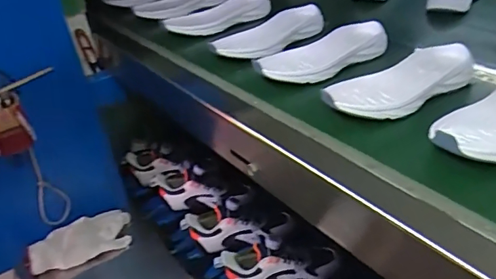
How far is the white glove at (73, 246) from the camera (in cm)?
91.3
